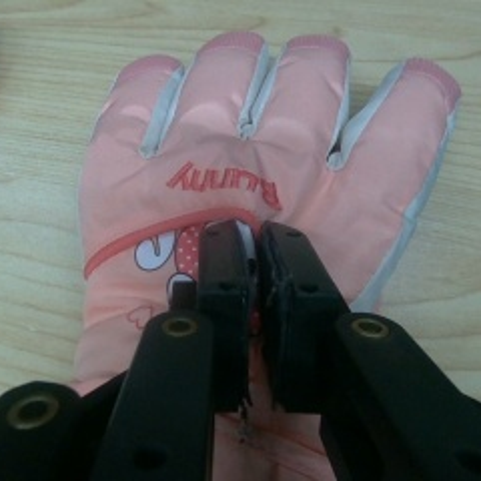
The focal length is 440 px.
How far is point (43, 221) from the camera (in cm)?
15.9
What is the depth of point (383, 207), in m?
0.119
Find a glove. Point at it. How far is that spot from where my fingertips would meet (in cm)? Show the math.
Where the fingertips would meet: pixel (240, 265), depth ≈ 11.2 cm
Glove: pixel (229, 141), depth ≈ 12.6 cm
Forward = object depth - fingertip depth = 12.6 - 11.2 = 1.4 cm
Right of the fingertips ≈ -0.2 cm
Down from the fingertips ≈ -3.5 cm
Straight-line distance = √(forward² + right² + down²) = √(1.4² + (-0.2)² + (-3.5)²) = 3.8 cm
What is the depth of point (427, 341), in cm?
14.5
